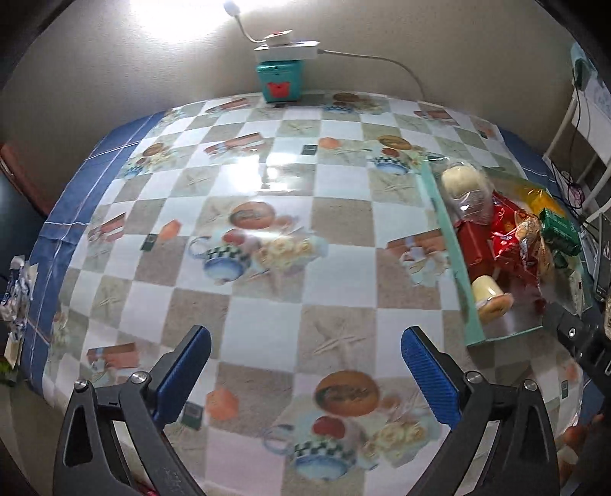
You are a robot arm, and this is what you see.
Q: how far between the point at (348, 124) and the point at (248, 349)
Answer in centimetres.
A: about 35.2 centimeters
Q: Find the distance between the checked worktop seen at (267, 305) and the camera. Answer in centimetres.
A: about 20.3 centimeters
Q: Depth of the point at (309, 350) from the viewer in centimetres?
A: about 18.4 centimeters
Q: Compute the depth of the point at (173, 197) in camera coordinates. Answer in centimetres.
A: about 27.4 centimeters
Q: What's the length of the vector from the checked worktop seen at (267, 305) to the point at (185, 324) in centimetres?
A: about 8.2 centimeters
Q: what depth is the point at (348, 124) at
Answer in centimetres.
A: about 33.1 centimeters
Q: Report the depth value at the point at (156, 258). Answer in centimetres.
A: about 23.1 centimeters
Q: Identify whichever of the point at (188, 229) and the point at (185, 324) lies farther from the camera.
A: the point at (188, 229)
